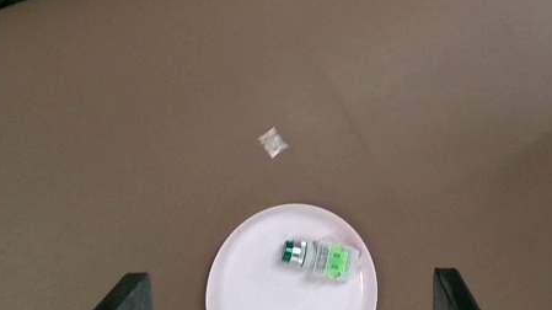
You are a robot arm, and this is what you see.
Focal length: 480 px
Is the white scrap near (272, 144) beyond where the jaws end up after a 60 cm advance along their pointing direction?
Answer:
No
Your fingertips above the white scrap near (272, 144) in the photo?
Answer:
No
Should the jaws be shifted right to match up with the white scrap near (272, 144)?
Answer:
No
